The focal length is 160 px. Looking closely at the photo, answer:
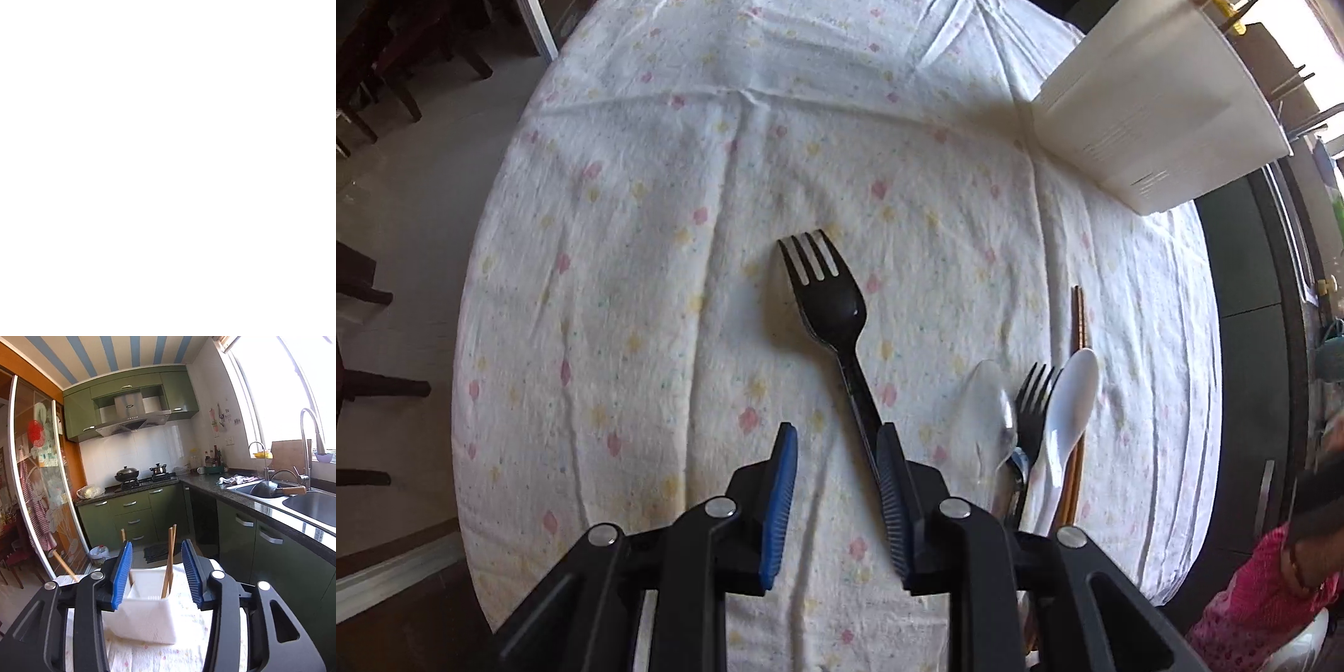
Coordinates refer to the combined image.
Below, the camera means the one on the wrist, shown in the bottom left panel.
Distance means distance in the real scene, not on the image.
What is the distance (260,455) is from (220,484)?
471mm

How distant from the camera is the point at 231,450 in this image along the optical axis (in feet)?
5.085

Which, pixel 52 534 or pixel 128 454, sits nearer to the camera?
pixel 52 534

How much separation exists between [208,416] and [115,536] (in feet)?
6.264

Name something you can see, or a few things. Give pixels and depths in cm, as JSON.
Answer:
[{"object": "white holder", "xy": [146, 620], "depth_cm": 18.7}]

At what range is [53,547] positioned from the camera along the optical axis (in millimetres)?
1073

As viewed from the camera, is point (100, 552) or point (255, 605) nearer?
point (255, 605)

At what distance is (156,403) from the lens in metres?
2.029

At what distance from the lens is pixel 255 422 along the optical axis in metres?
1.184

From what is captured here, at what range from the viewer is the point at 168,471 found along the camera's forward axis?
2.326 m

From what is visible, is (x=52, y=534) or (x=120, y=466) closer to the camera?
(x=52, y=534)

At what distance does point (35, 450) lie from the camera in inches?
39.04

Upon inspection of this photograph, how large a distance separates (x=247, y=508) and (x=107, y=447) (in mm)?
2086

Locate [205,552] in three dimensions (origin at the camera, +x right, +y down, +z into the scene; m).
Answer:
(0.362, 0.463, 1.459)

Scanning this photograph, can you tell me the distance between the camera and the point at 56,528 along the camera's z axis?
3.946 ft

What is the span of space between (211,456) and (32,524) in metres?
1.955

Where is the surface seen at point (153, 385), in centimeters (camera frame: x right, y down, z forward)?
(-15.3, -154.2, 164.1)

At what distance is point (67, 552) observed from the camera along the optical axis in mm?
1290
